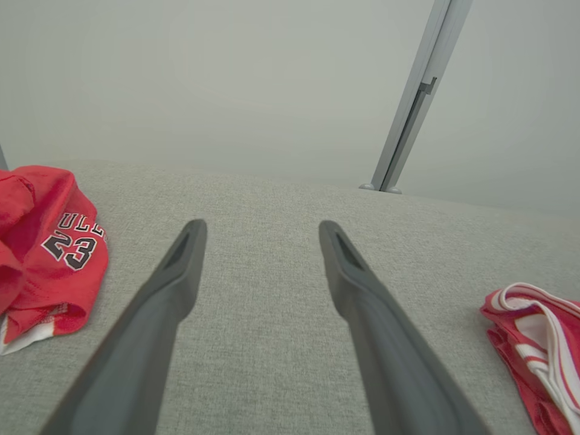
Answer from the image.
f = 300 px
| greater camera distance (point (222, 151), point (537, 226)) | point (222, 151) |
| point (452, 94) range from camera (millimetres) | 642 |
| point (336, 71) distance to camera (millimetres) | 611 |
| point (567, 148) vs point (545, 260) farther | point (567, 148) |
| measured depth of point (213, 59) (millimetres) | 595 |
